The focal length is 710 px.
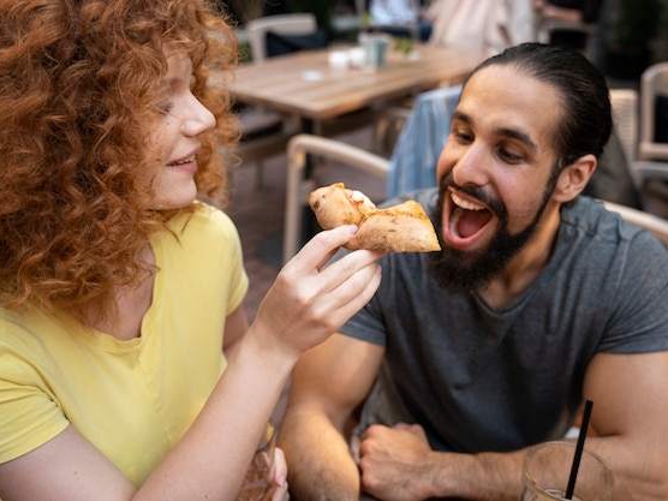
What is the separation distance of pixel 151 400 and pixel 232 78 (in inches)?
32.5

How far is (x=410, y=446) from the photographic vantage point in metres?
1.66

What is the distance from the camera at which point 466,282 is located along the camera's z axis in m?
1.76

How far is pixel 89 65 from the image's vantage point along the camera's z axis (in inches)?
47.8

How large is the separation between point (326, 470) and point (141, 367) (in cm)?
46

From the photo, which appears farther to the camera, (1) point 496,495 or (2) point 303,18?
(2) point 303,18

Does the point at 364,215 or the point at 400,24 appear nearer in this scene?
the point at 364,215

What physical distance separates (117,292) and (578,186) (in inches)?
45.8

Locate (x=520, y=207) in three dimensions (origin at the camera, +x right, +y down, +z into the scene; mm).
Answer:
(464, -108, 1759)

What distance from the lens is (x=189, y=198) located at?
1408 mm

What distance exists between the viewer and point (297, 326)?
124 centimetres

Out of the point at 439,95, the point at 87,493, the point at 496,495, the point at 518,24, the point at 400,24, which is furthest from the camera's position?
the point at 400,24

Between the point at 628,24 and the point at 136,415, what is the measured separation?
393 inches

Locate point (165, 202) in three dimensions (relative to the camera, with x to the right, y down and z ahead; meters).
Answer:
(-0.33, -0.09, 1.39)

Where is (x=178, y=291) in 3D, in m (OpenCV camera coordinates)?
(-0.36, 0.09, 1.62)

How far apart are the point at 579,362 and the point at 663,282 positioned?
28 centimetres

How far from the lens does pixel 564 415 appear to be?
75.3 inches

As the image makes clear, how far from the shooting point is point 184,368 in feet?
5.21

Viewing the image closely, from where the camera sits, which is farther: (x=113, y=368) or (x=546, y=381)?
(x=546, y=381)

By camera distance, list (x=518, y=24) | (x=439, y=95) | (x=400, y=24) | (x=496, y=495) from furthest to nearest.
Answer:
(x=400, y=24)
(x=518, y=24)
(x=439, y=95)
(x=496, y=495)

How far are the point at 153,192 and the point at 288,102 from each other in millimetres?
3058

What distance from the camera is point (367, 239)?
128cm

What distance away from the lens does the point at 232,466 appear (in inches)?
49.5
